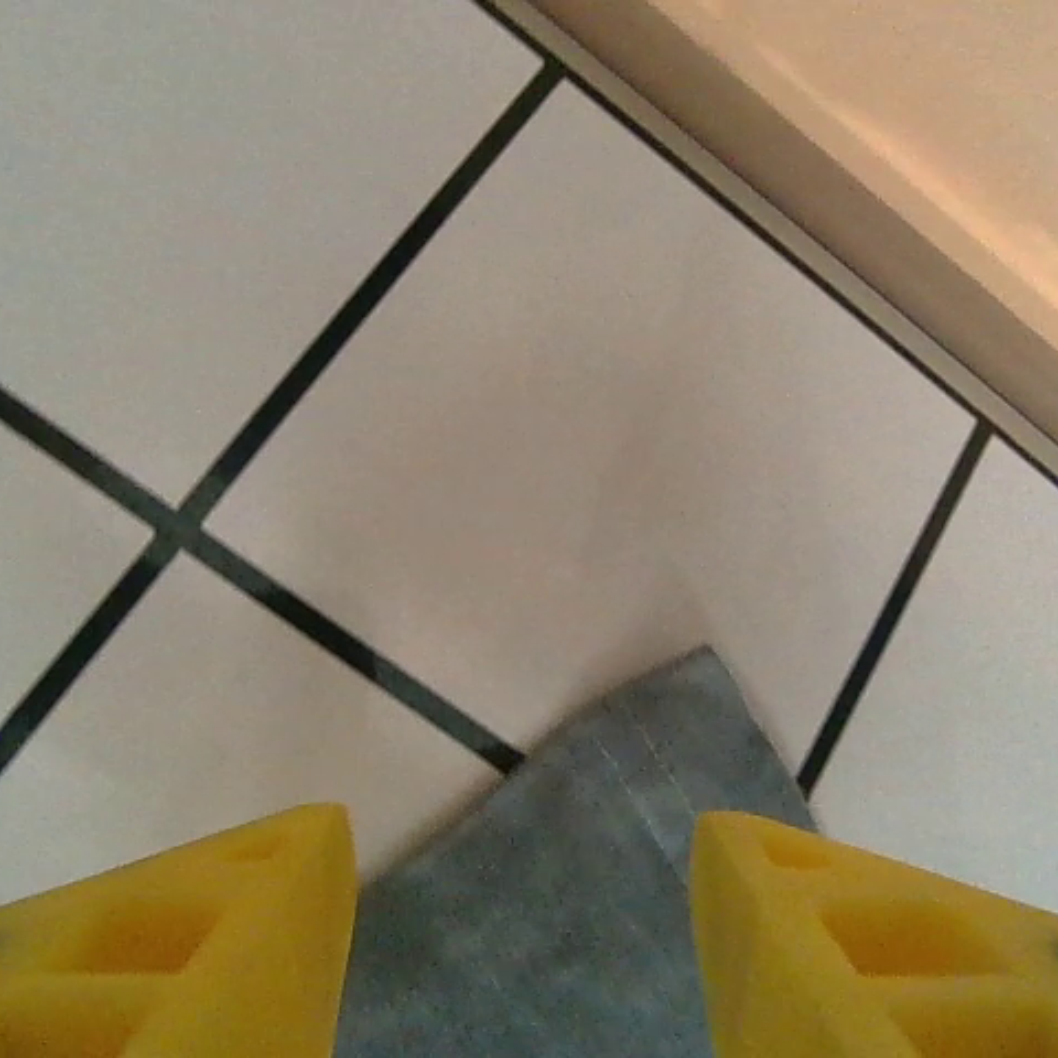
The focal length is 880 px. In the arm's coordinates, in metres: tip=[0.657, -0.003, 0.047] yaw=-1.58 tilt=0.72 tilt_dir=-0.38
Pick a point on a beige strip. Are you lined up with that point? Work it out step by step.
Beige strip: pixel (953, 241)
Where the gripper would land if it went straight down: (455, 818)
Offset right in the picture ≈ 0.082 m
Offset up in the picture ≈ 0.094 m
Picture right, in the arm's axes = (cos(yaw), sin(yaw)) = (cos(-1.58), sin(-1.58)) = (-0.009, -1.000)
Picture up, in the arm's axes = (-sin(yaw), cos(yaw)) = (1.000, -0.009)
Move = offset right × picture right + offset up × picture up = 0.082 × (-0.009, -1.000) + 0.094 × (1.000, -0.009) = (0.093, -0.083) m
Target = tip + move = (0.657, -0.003) + (0.093, -0.083) = (0.750, -0.086) m
Length of the move = √(0.093² + (-0.083)²) = 0.125 m
Lined up (within 0.02 m)? 0.125 ≥ 0.02, so no
